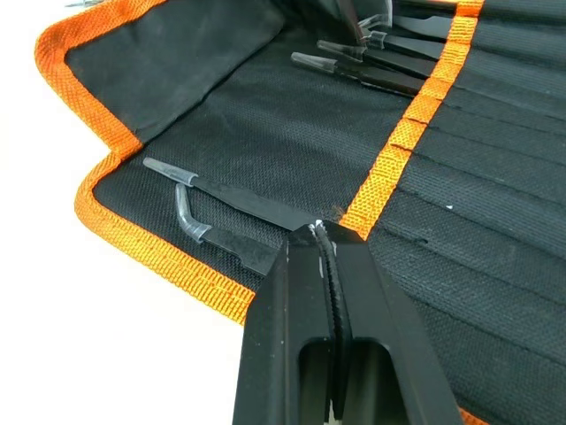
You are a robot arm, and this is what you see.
Q1. Which one's nearer, the spot at pixel (225, 294) or the spot at pixel (74, 117)?
A1. the spot at pixel (225, 294)

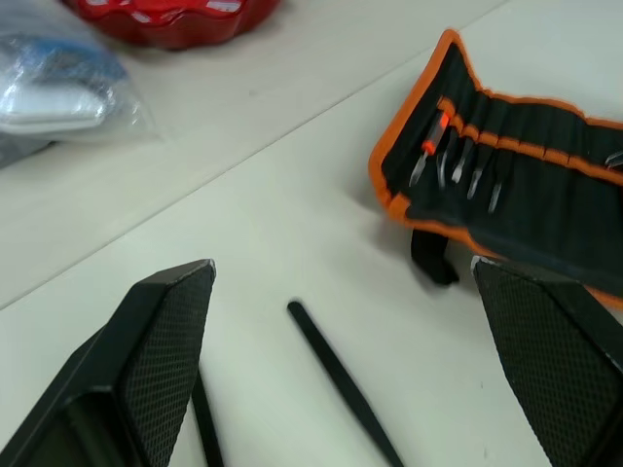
Q2. Which one's nearer, the spot at pixel (381, 434) or the spot at pixel (187, 38)?
A2. the spot at pixel (381, 434)

